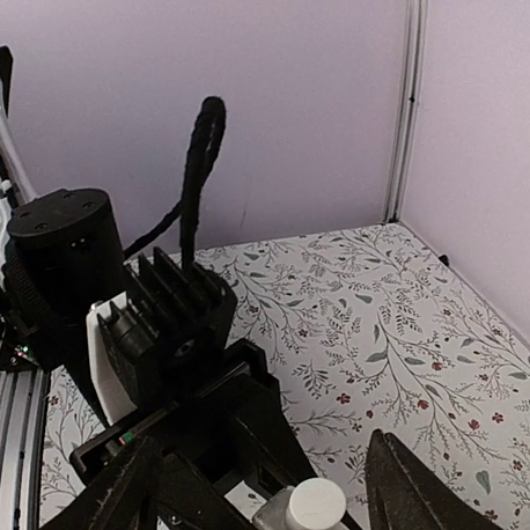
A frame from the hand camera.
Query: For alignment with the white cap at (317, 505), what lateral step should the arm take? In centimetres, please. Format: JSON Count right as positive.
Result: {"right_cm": 1.5}
